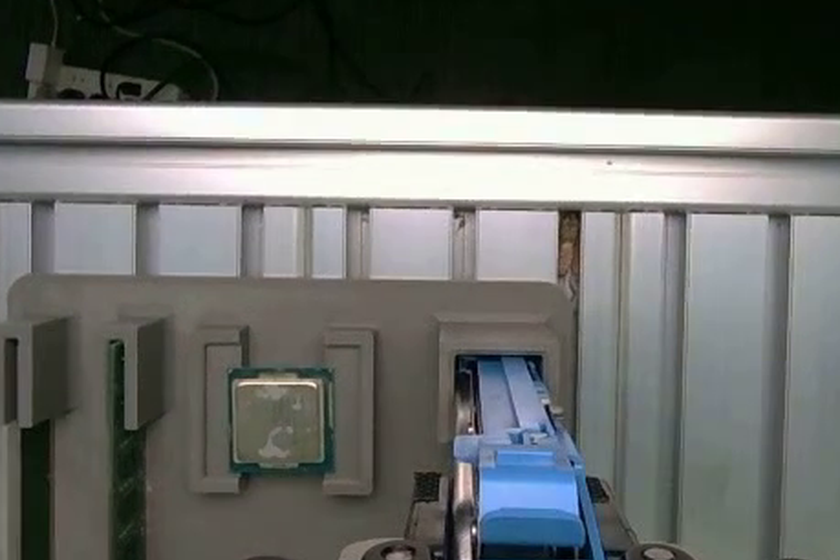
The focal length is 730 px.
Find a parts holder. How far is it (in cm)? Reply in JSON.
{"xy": [379, 306], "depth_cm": 26.4}
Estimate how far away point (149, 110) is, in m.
0.271
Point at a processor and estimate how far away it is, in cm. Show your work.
Location: (282, 420)
Endpoints: (227, 421), (333, 421)
Size in pixels = 333 − 227 = 106 px
Real size ≈ 3.7 cm
Distance = focal length × real size ÷ size in pixels = 730 × 3.7 ÷ 106 = 25.5 cm
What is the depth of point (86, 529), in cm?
26.4
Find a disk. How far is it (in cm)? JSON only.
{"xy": [524, 498], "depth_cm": 12.5}
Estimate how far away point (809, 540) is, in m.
0.278
